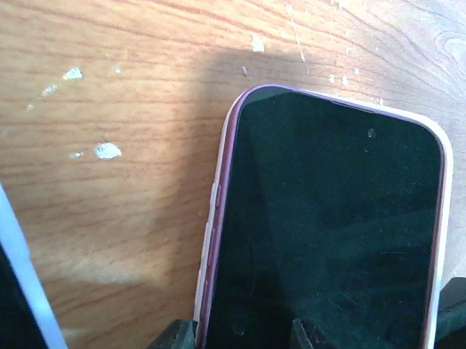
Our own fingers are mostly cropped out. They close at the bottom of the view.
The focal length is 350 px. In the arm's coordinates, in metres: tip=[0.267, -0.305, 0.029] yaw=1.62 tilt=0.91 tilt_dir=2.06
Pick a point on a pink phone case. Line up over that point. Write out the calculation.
Pink phone case: at (211, 246)
Where the gripper would land: (242, 341)
Error right in the picture ≈ -0.004 m
Error up in the picture ≈ 0.026 m
Picture right, in the arm's axes = (cos(yaw), sin(yaw)) = (cos(1.62), sin(1.62)) = (-0.049, 0.999)
Picture up, in the arm's axes = (-sin(yaw), cos(yaw)) = (-0.999, -0.049)
Move = error right × picture right + error up × picture up = -0.004 × (-0.049, 0.999) + 0.026 × (-0.999, -0.049) = (-0.026, -0.005) m
Target = tip + move = (0.267, -0.305) + (-0.026, -0.005) = (0.241, -0.310) m
Distance to move = √((-0.026)² + (-0.005)²) = 0.026 m
Lined up before moving (within 0.02 m)? 0.026 ≥ 0.02, so no
